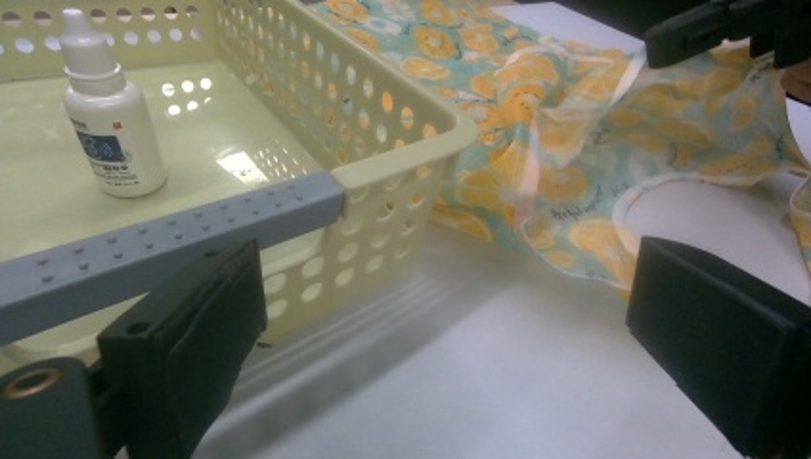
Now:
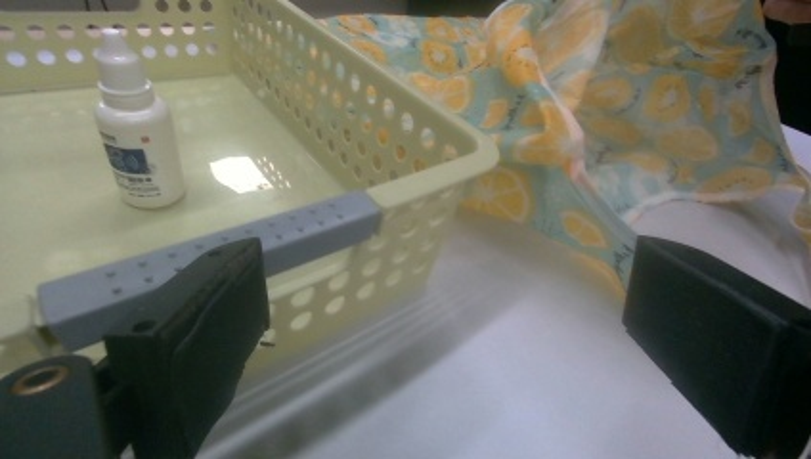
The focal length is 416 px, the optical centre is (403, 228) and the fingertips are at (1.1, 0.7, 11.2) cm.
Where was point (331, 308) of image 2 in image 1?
[308, 295]
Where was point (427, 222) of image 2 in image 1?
[405, 205]
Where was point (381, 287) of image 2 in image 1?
[361, 273]
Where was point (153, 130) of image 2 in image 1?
[125, 115]
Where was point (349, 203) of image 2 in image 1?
[310, 184]
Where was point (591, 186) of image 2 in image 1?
[588, 165]
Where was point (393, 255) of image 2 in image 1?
[370, 239]
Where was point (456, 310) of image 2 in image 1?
[441, 298]
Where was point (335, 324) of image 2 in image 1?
[314, 311]
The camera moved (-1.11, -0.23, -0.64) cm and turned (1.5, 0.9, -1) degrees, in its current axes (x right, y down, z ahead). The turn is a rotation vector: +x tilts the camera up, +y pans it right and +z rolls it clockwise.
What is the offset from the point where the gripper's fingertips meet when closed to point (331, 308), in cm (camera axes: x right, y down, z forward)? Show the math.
Same point in image 1: (308, 295)
Lens distortion: small
Without the rotation = (308, 295) rotated by (-1.5, -0.9, 1) degrees = (299, 305)
Shift in x = 299 - 331 = -32 px
Pixels from centre = 299 - 403 = -104 px
Depth = (focal length * move right - pixels from centre * move ahead) / shift = (416 * (-1.11) - (-104) * (-0.64)) / (-32) = (-461.76 - 66.56) / (-32) = -528.32 / (-32) = 16.5 cm
Right of the camera = (x - centre x) * depth / focal length = (331 - 403) * 16.5 / 416 = -2.9 cm
Down from the camera = (y - centre y) * depth / focal length = (308 - 228) * 16.5 / 416 = 3.2 cm
From the fingertips = (right, down, depth) - fingertips = (-2.9, 3.2, 16.5) - (1.1, 0.7, 11.2) = (-4.0, 2.5, 5.3) cm
Between the fingers? no
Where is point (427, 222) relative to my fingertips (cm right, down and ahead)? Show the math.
Same point in image 1: (405, 205)
Lens distortion: small
Without the rotation = (405, 205) rotated by (-1.5, -0.9, 1) degrees = (399, 216)
Shift in x = 399 - 427 = -28 px
Pixels from centre = 399 - 403 = -4 px
Depth = (focal length * move right - pixels from centre * move ahead) / shift = (416 * (-1.11) - (-4) * (-0.64)) / (-28) = (-461.76 - 2.56) / (-28) = -464.32 / (-28) = 16.6 cm
Right of the camera = (x - centre x) * depth / focal length = (427 - 403) * 16.6 / 416 = 1.0 cm
Down from the camera = (y - centre y) * depth / focal length = (222 - 228) * 16.6 / 416 = -0.2 cm
From the fingertips = (right, down, depth) - fingertips = (1.0, -0.2, 16.6) - (1.1, 0.7, 11.2) = (-0.1, -0.9, 5.4) cm
Between the fingers? no
